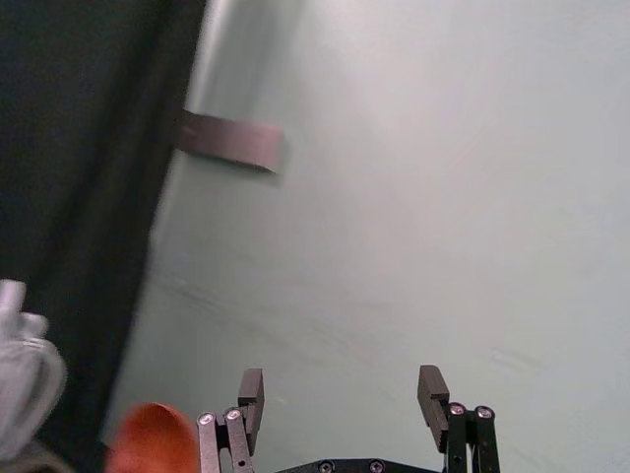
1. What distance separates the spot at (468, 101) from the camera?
It's 694 millimeters away.
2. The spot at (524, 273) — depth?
The depth is 635 millimeters.
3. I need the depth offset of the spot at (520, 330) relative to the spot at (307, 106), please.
Close to -183 millimeters.
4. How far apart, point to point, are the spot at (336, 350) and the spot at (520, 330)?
Close to 320 millimeters.
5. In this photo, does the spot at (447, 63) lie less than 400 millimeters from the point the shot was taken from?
nope
